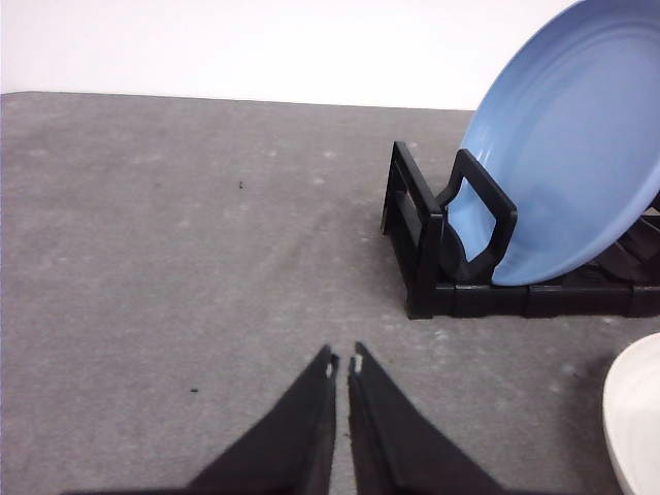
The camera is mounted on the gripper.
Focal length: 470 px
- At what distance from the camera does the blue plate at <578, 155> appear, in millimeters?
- 311 mm from the camera.
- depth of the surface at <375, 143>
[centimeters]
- I'd say 58.4 cm.
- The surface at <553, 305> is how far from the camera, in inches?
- Roughly 12.6 in.
